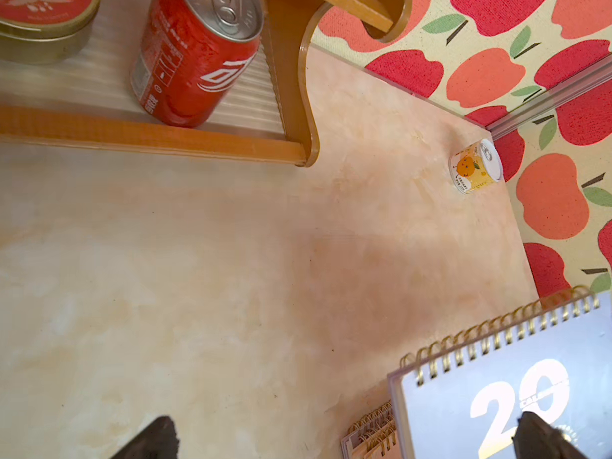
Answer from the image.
Prompt: Please tell me how far I should go up or down in the gripper's frame to center on the round red-lidded tin at (13, 0). Use centimeters. Just the number. Positive means down.
Response: -11.8

Prompt: Please tell me how far I should go up or down in the gripper's frame to center on the red can. Use centimeters. Just the number. Count down as positive.
Response: -11.0

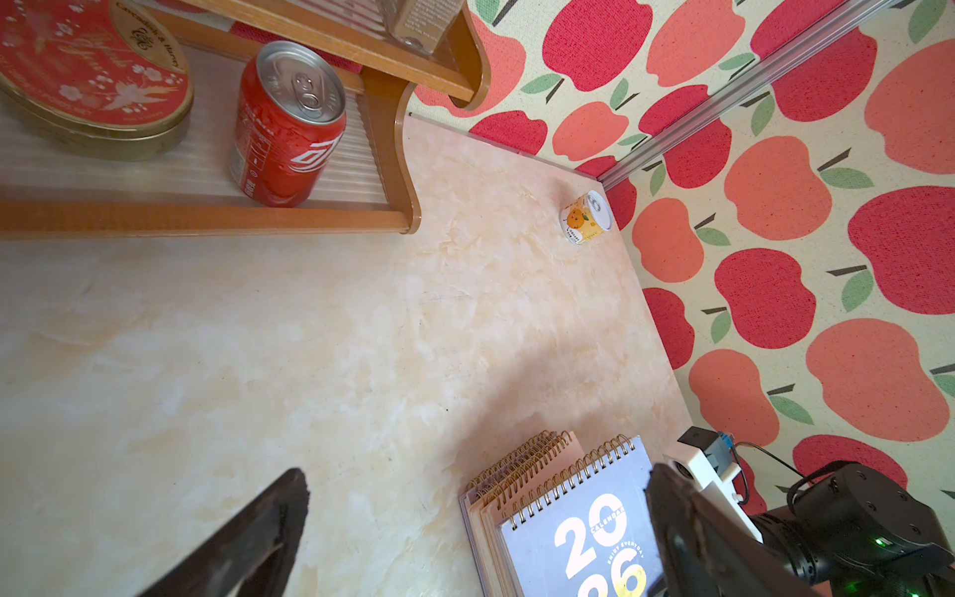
Prompt: Please tell me how far I should go up or down in the gripper's frame to center on the red can. Use centimeters. Just the number. Count down as positive.
Response: -8.2

Prompt: Please tell me how far I should go up or down in the gripper's frame to center on the round red-lidded tin at (94, 69). Use centimeters. Just the number. Count down as positive.
Response: -11.1

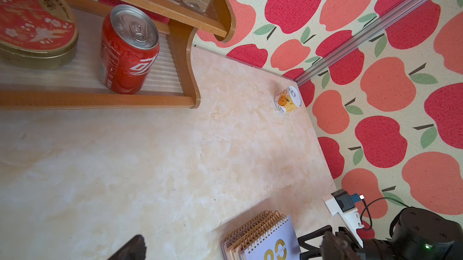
Prompt: Please tell me how far I should go up or down in the gripper's frame to center on the red can. Use centimeters. Just the number. Use signs: + is down.
Response: -10.2

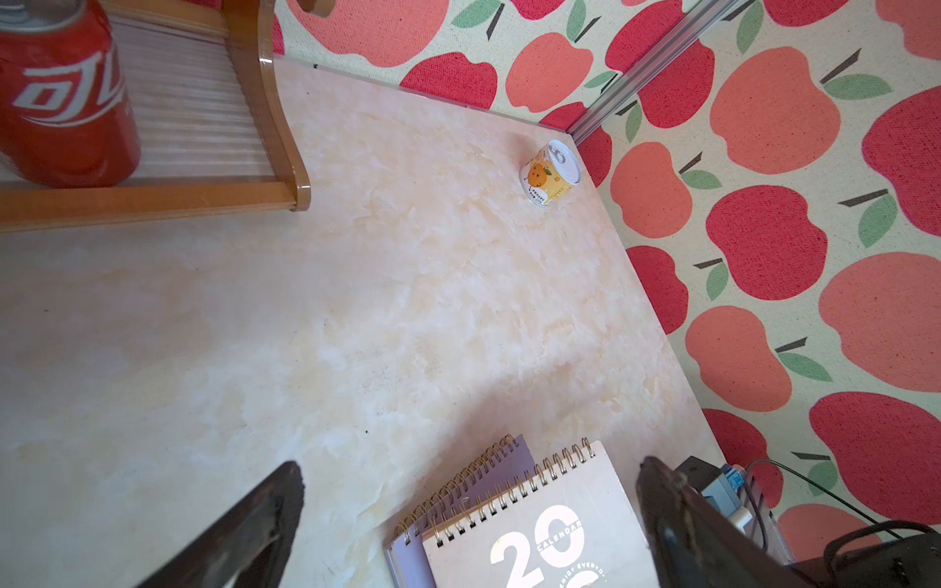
Prompt: Please tell me how far I should go up or down in the gripper's frame to center on the red can. Use centimeters. Just the number. Positive means down.
Response: -6.9

